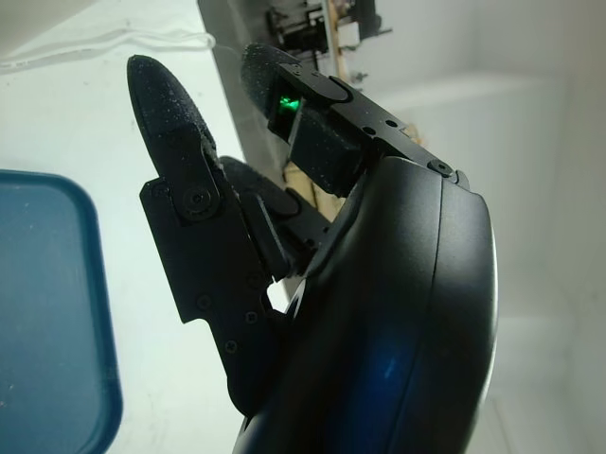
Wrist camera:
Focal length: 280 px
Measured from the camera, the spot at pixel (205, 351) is 15.9 inches away.
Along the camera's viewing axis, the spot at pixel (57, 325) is 8.6 inches out.
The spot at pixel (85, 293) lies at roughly 9.5 inches from the camera.
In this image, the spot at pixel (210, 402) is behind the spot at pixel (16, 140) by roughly 8.1 inches.
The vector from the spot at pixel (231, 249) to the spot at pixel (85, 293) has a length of 9.5 inches.
